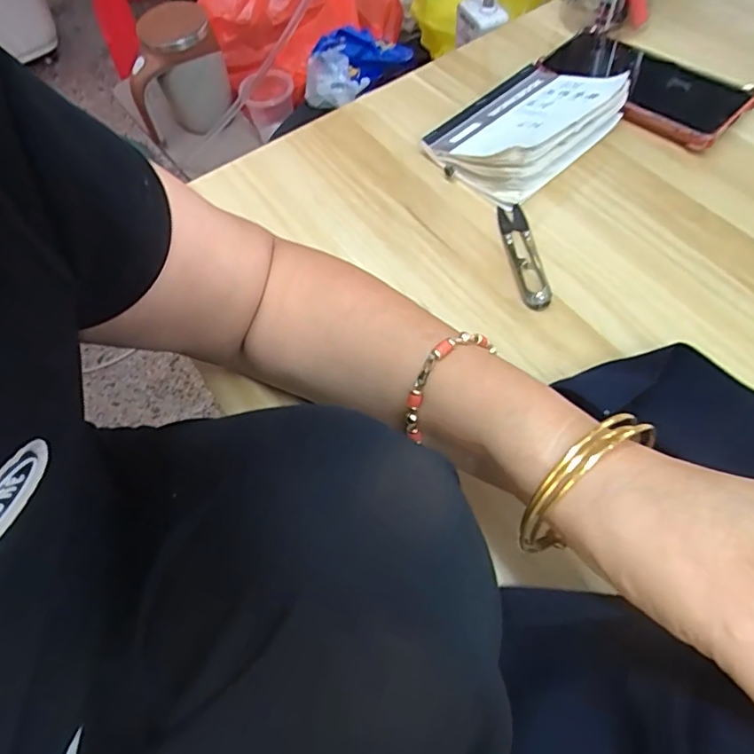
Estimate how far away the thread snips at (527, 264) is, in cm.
38.9
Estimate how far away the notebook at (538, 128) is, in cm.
43.5
